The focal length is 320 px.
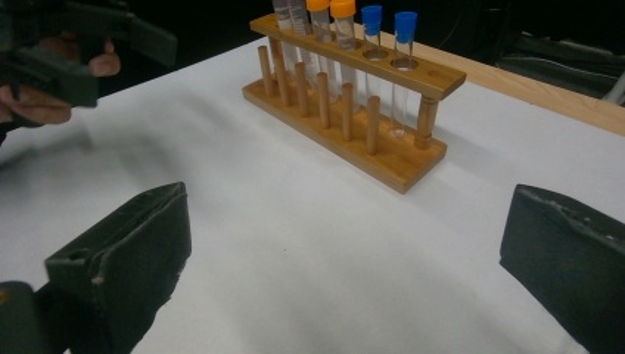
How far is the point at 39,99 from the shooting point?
25.5cm

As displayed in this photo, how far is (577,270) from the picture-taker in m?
0.065

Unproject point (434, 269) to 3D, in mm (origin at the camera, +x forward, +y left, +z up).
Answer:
(224, -86, -65)

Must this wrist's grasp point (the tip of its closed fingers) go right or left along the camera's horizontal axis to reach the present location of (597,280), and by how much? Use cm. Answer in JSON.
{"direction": "right", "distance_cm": 4.6}

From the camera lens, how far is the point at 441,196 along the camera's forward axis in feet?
0.884

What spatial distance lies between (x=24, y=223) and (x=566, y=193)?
18.34 inches

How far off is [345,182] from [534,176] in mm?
165

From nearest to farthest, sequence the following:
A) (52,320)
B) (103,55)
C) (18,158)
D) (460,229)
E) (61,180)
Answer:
(52,320)
(460,229)
(103,55)
(61,180)
(18,158)

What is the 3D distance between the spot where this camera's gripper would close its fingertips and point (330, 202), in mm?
162

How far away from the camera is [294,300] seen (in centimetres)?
21.5

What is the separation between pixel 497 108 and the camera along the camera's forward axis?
355 millimetres

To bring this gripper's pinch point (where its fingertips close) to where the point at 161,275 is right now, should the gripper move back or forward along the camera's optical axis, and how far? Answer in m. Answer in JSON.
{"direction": "back", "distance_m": 0.041}

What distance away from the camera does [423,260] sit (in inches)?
9.03

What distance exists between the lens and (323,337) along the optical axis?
0.645ft

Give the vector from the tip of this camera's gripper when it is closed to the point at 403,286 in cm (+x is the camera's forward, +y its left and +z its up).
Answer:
(10.4, -5.3, -6.8)

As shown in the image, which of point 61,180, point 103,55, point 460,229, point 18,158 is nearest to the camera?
point 460,229

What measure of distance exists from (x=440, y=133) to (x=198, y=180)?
0.247 m

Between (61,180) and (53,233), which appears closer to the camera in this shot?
(53,233)

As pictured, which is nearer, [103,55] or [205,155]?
[103,55]

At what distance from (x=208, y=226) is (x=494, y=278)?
216 millimetres

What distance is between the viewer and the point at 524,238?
77mm

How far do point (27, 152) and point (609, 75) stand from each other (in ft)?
7.013

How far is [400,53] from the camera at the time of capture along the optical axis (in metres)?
0.262

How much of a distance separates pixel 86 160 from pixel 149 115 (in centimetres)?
8.9

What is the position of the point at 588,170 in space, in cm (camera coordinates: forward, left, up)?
(27.9, -24.3, 0.5)

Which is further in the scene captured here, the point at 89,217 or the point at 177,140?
the point at 177,140

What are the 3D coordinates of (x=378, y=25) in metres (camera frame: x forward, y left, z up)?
(0.262, -0.054, 0.124)
